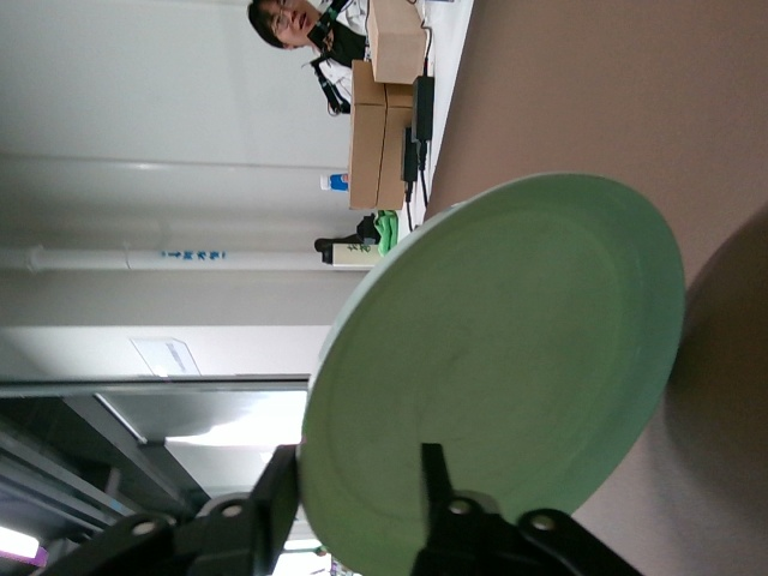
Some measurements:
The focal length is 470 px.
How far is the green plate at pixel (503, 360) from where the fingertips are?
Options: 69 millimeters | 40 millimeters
69 millimeters
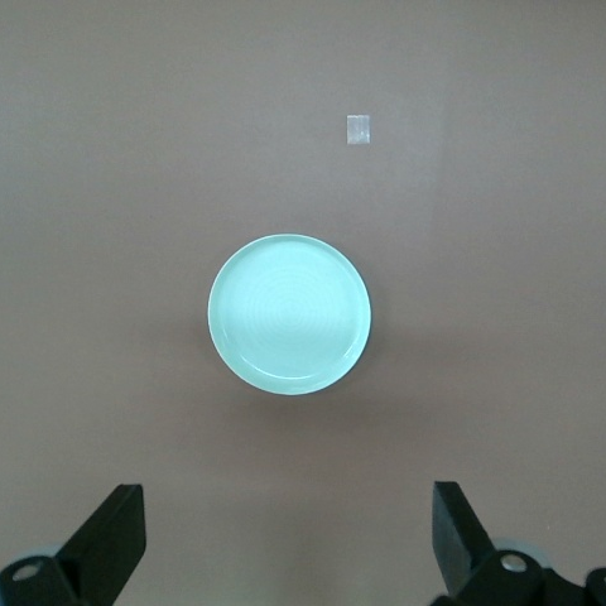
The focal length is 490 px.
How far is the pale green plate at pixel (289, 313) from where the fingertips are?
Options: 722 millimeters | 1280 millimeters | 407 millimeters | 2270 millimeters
407 millimeters
